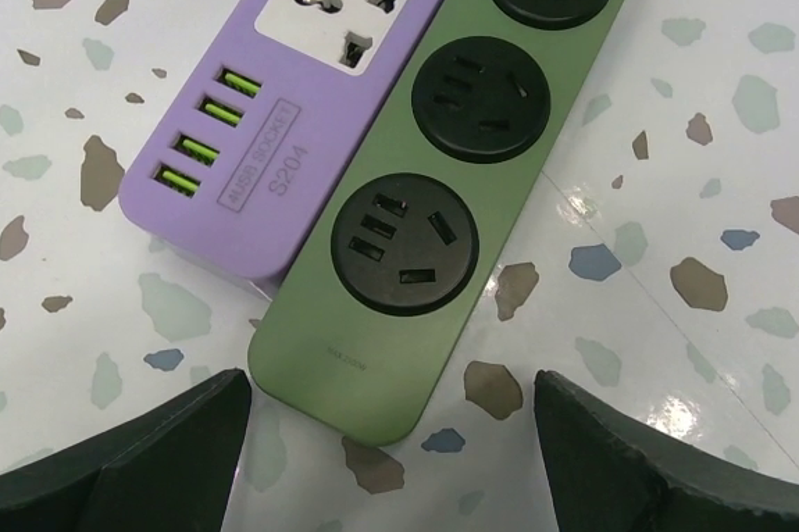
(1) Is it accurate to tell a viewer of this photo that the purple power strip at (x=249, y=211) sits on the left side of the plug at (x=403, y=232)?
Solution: Yes.
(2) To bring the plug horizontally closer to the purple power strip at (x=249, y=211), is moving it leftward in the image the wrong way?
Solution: No.
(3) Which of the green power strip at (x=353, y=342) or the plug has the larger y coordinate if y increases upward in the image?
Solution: The plug.
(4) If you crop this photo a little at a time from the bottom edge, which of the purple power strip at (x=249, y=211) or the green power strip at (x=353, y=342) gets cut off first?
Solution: The green power strip.
